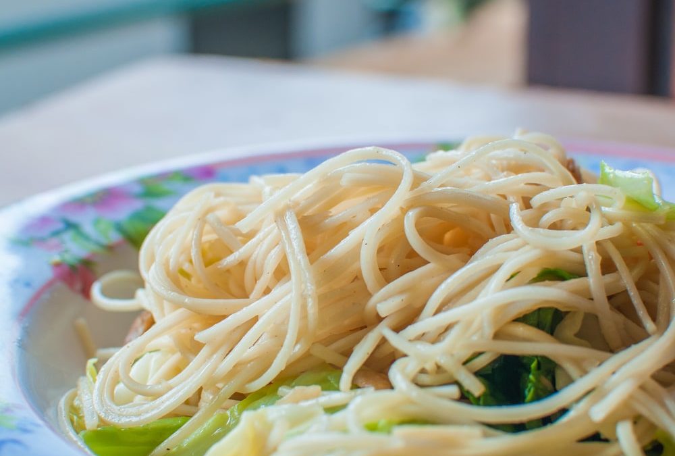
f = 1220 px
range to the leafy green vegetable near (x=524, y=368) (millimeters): 279
